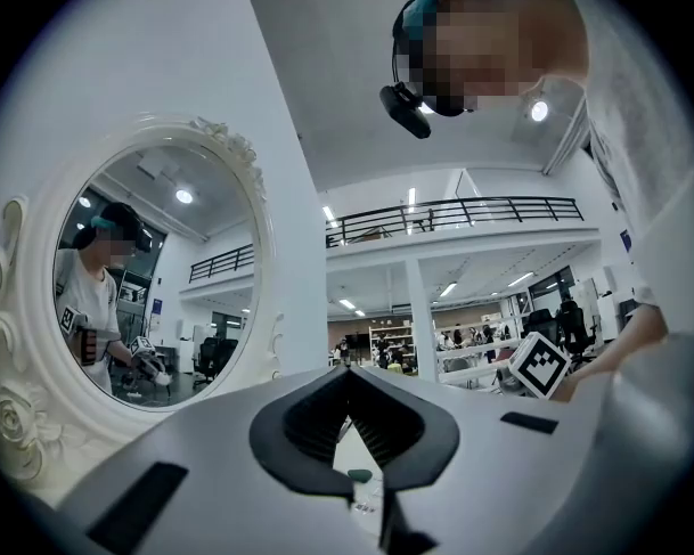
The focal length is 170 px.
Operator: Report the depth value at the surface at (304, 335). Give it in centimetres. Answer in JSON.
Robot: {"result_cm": 67.4}
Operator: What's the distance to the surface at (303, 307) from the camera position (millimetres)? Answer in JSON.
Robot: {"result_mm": 707}
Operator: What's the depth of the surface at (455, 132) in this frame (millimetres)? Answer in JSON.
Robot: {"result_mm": 2780}
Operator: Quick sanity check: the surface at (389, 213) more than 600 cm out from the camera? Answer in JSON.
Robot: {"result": false}
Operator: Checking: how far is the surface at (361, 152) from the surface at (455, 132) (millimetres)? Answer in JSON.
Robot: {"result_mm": 2202}
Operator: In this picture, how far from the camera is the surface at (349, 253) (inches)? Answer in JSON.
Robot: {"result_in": 122.5}
